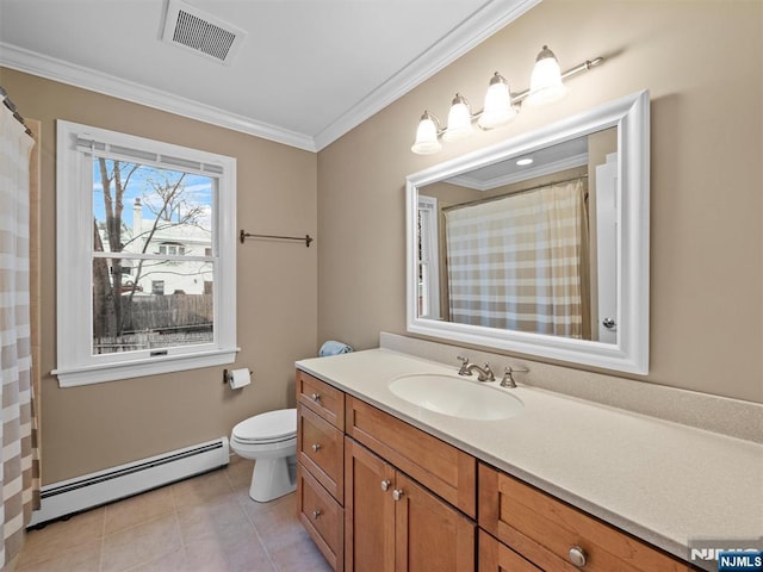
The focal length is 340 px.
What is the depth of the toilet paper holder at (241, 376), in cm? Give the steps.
Edge pixels: (222, 377), (251, 377)
Real size ≈ 20.8 cm
Apparent size = 251 - 222 = 29 px
Distance = focal length × real size / apparent size = 340 × 20.8 / 29 = 243.9 cm
